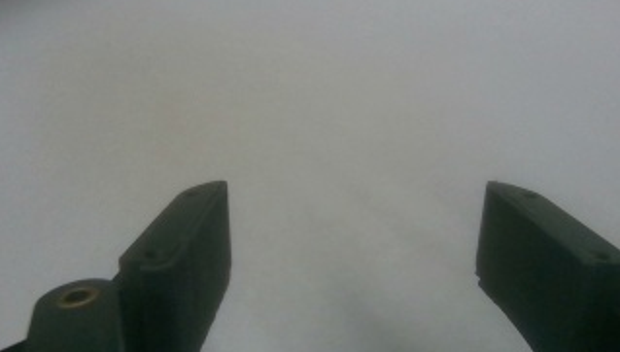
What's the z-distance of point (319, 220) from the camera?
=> About 18.3 cm from the camera.
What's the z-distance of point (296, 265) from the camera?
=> About 17.2 cm from the camera.
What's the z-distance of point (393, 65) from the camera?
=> About 23.8 cm from the camera.
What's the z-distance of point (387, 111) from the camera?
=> About 21.7 cm from the camera.
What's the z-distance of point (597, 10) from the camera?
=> About 25.2 cm from the camera.
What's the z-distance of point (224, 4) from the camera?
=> About 30.1 cm from the camera.
